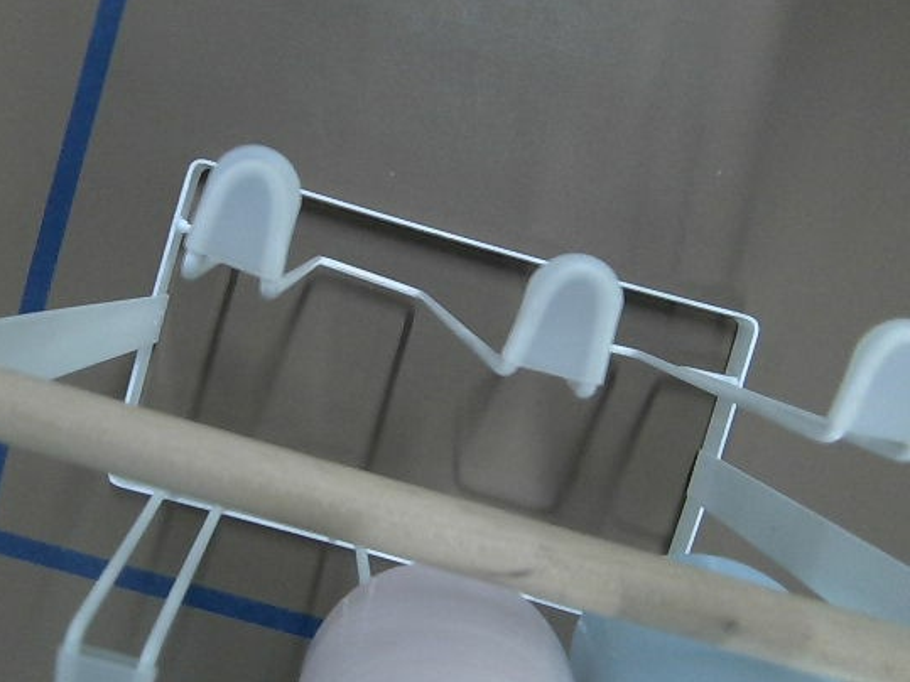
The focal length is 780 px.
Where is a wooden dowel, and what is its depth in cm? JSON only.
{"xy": [176, 454], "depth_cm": 14.2}
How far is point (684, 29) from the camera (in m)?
0.306
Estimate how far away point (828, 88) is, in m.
0.307
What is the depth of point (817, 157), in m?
0.309
